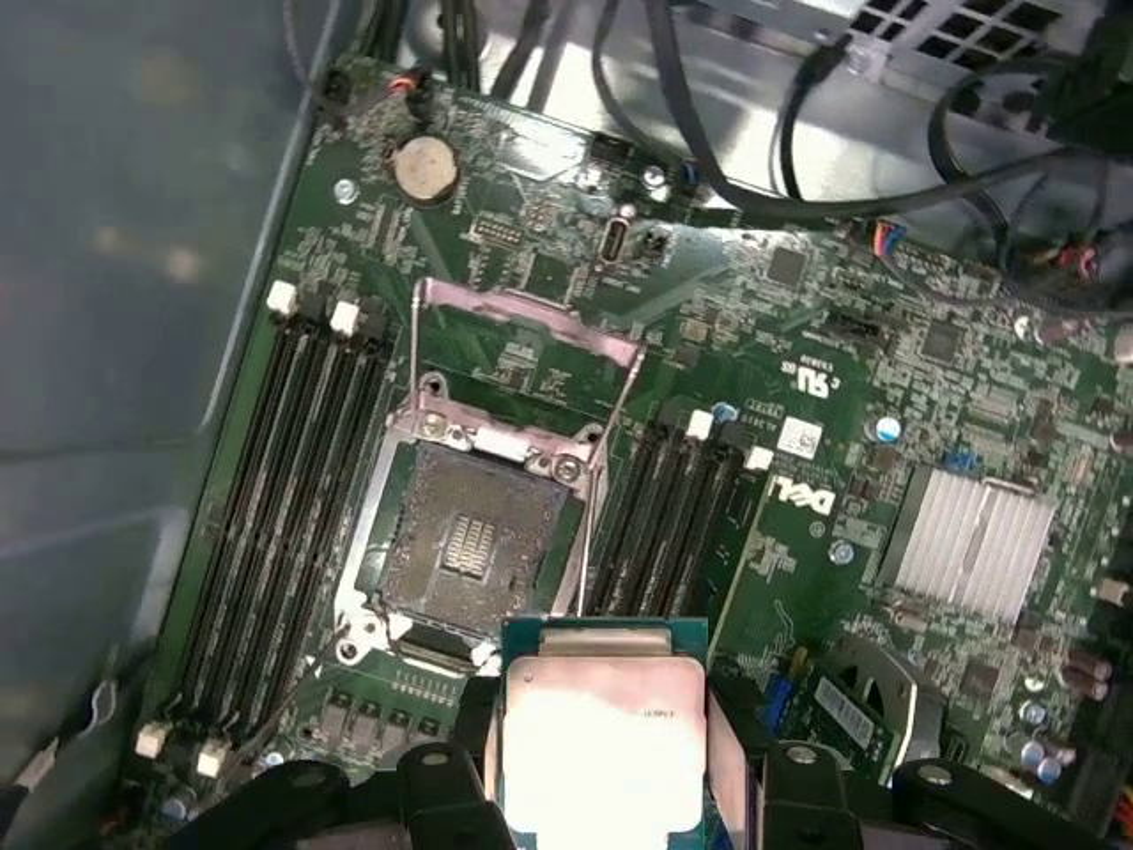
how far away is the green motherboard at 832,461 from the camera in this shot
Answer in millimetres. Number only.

240

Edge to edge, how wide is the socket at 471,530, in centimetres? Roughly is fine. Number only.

5

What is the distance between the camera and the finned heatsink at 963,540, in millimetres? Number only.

229

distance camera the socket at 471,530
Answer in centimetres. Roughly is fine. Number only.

23

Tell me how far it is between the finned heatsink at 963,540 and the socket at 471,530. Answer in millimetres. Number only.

162

